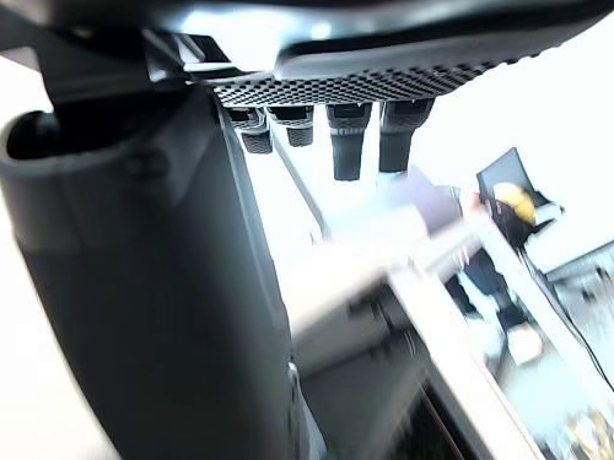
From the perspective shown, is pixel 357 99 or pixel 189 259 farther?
pixel 357 99

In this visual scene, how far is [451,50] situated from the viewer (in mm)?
54

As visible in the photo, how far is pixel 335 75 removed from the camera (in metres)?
0.065

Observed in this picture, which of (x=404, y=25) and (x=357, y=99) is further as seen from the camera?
(x=357, y=99)

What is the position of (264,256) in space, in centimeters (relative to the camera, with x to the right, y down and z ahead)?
(-0.9, 0.6, 7.8)

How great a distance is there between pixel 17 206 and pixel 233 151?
0.105 ft

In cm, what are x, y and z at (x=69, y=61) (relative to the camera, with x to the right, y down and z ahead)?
(-3.2, -2.3, 5.0)

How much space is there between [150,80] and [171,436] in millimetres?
59

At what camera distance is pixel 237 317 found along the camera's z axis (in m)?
0.065

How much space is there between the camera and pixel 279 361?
0.261ft

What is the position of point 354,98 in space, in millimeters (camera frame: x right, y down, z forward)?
(11, -31, 84)

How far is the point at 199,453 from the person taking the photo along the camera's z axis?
0.070 metres

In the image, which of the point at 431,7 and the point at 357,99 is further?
the point at 357,99

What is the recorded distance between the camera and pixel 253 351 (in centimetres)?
7.0

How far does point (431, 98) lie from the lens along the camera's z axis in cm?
9.6

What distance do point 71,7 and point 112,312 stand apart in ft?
0.134

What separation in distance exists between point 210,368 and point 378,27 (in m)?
0.059

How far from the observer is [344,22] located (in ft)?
0.157

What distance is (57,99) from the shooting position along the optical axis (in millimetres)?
51

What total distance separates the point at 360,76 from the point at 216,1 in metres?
0.030

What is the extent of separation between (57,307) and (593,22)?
0.086 meters
